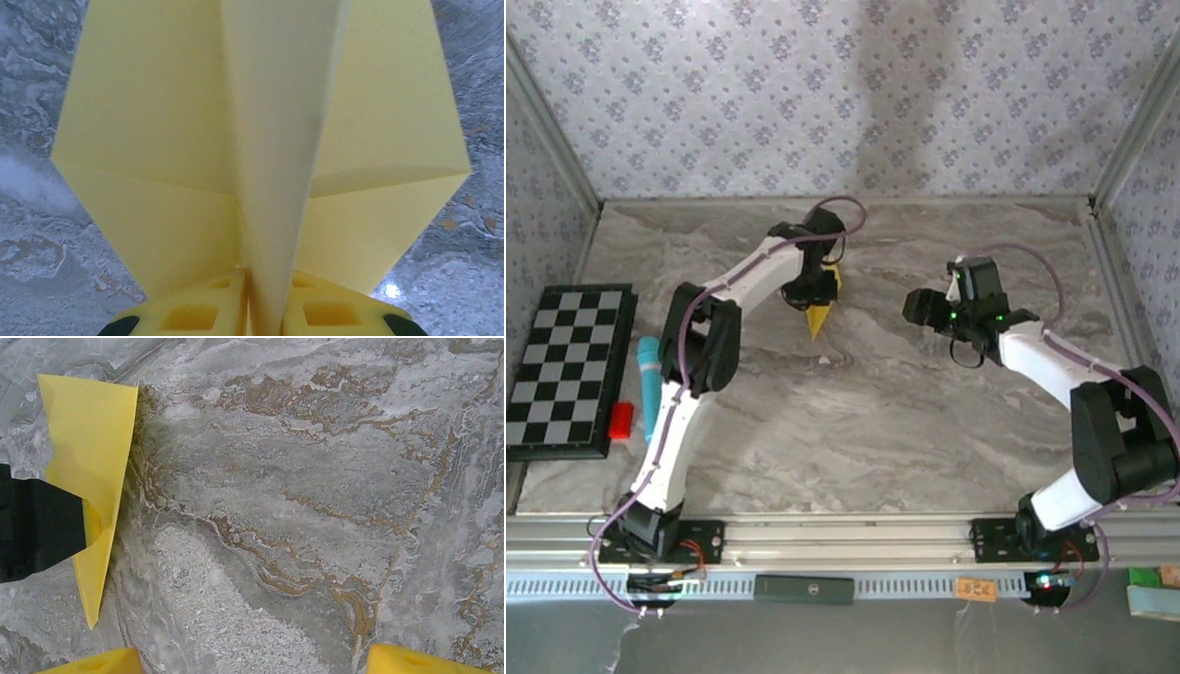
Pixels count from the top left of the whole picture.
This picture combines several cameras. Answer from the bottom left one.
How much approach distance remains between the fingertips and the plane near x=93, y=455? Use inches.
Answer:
8.6 in
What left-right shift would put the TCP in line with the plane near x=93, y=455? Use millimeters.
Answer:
134 mm to the left
